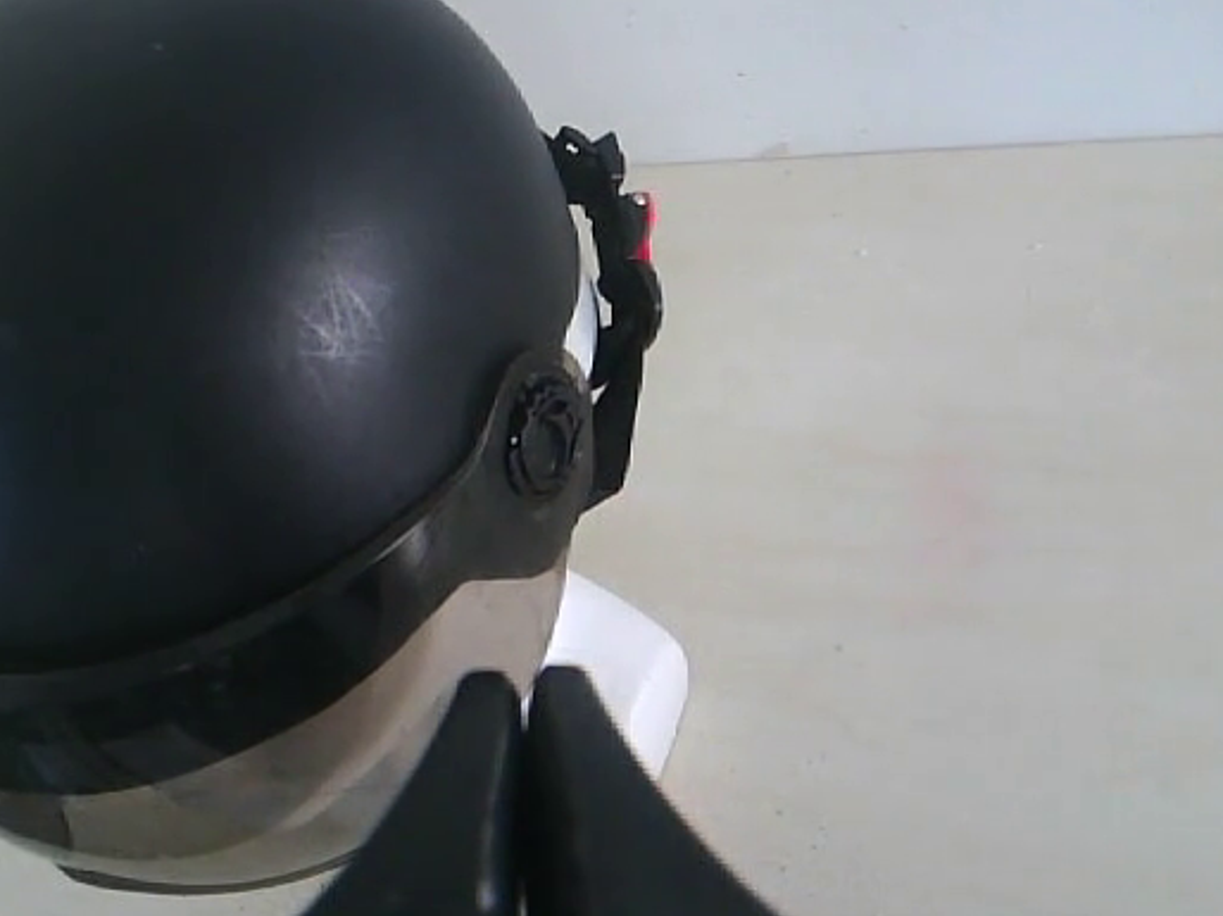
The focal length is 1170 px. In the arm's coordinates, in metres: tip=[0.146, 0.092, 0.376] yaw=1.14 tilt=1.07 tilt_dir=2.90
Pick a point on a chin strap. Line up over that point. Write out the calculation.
Chin strap: pixel (588, 165)
Going straight down, the gripper lands: below the picture
Offset right in the picture ~ -0.022 m
Offset up in the picture ~ 0.278 m
Picture right, in the arm's axes = (cos(yaw), sin(yaw)) = (cos(1.14), sin(1.14)) = (0.418, 0.909)
Picture up, in the arm's axes = (-sin(yaw), cos(yaw)) = (-0.909, 0.418)
Move = offset right * picture right + offset up * picture up = -0.022 * (0.418, 0.909) + 0.278 * (-0.909, 0.418) = (-0.262, 0.096) m
Target = tip + move = (0.146, 0.092) + (-0.262, 0.096) = (-0.116, 0.188) m
Distance to move = sqrt((-0.262)**2 + 0.096**2) = 0.279 m
Lined up to begin with (within 0.02 m)? 0.279 >= 0.02, so no
